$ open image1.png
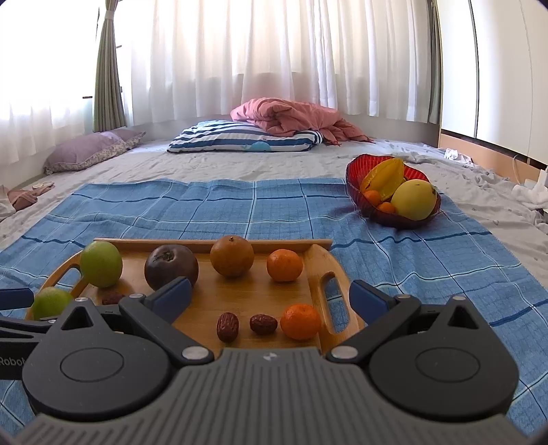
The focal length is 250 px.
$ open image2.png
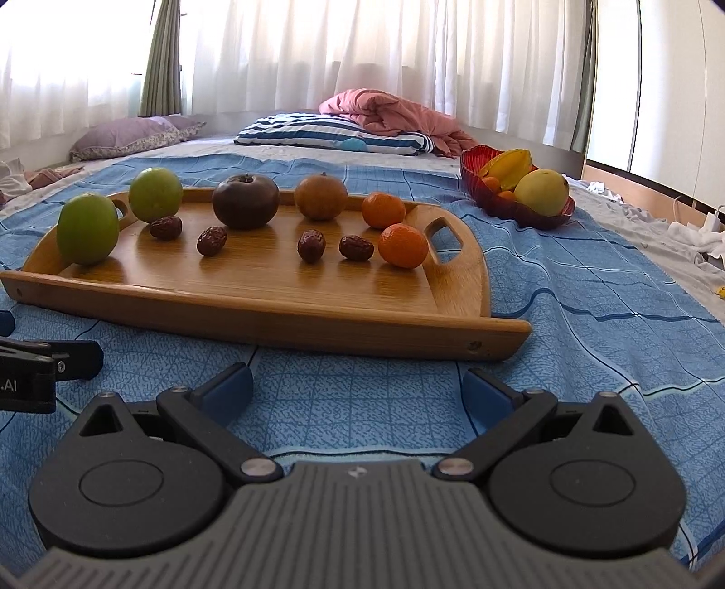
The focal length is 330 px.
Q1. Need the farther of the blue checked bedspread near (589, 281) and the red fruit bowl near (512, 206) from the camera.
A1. The red fruit bowl.

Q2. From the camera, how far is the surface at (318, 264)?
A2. About 24.9 cm.

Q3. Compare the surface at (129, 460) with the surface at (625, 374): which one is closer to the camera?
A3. The surface at (129, 460).

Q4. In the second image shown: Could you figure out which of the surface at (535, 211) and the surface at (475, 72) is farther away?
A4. The surface at (475, 72).

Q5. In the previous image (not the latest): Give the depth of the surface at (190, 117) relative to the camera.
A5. About 154.6 cm.

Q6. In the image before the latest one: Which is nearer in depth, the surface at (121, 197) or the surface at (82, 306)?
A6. The surface at (82, 306).

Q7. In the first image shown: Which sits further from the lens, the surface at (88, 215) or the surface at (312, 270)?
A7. The surface at (88, 215).

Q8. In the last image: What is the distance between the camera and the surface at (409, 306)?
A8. About 20.9 cm.

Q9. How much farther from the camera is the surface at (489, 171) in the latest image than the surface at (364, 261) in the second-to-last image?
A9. 17.7 cm.

